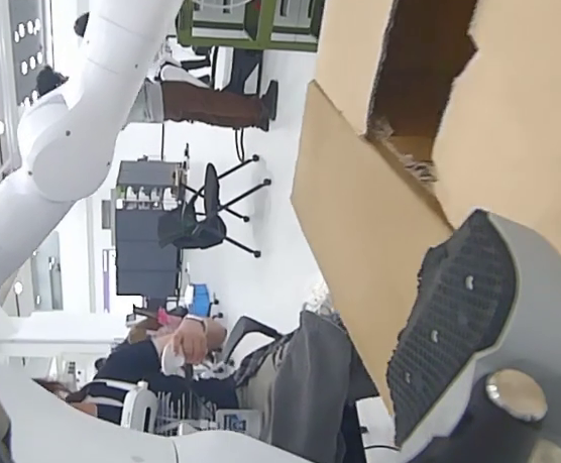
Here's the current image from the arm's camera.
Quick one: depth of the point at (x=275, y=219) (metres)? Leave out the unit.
3.270

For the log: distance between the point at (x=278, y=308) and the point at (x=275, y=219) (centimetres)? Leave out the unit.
58.4

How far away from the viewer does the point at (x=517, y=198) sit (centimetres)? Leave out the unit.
18.7

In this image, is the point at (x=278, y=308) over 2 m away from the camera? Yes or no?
Yes

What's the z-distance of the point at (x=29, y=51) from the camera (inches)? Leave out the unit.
244.2

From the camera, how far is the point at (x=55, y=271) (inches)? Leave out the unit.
223.5

